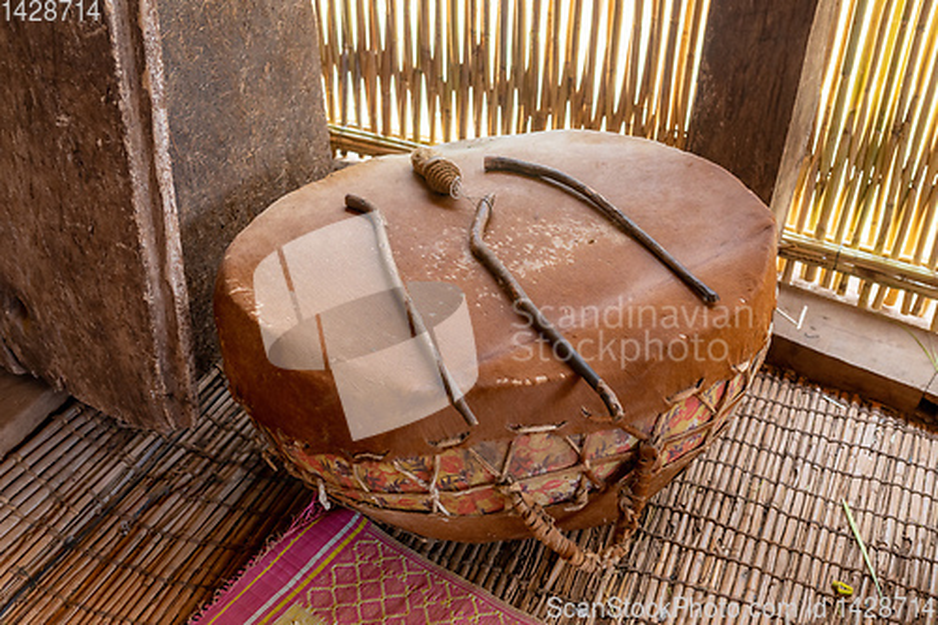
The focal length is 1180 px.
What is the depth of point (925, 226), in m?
2.00
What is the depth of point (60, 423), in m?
1.85
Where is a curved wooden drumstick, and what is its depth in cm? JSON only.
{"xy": [541, 320], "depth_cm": 137.6}
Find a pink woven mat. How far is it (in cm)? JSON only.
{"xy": [349, 582], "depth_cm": 160.5}
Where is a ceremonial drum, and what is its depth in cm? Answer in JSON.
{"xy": [501, 331], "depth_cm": 137.6}
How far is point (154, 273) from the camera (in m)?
1.57
